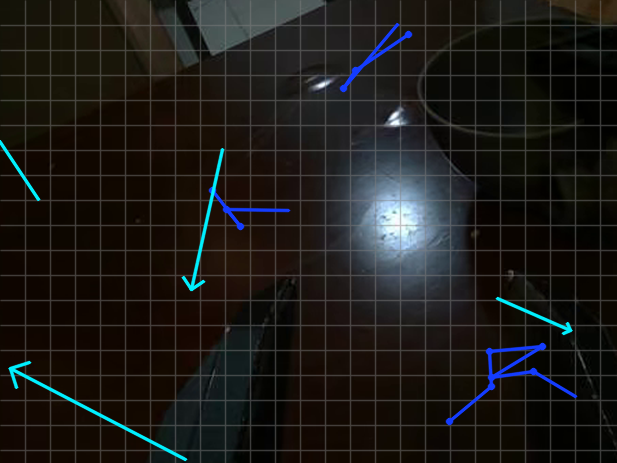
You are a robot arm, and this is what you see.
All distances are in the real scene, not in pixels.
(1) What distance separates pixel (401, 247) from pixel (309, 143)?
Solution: 123 mm
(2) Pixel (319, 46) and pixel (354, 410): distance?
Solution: 333 mm
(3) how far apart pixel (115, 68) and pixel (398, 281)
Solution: 771 mm
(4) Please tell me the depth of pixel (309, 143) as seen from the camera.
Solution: 372 mm
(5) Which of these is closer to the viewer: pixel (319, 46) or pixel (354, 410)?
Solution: pixel (354, 410)
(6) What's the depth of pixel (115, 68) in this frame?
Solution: 895 mm
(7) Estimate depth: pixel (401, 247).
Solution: 280 mm
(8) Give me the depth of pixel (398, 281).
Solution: 265 mm
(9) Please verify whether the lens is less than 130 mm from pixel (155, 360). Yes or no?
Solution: no
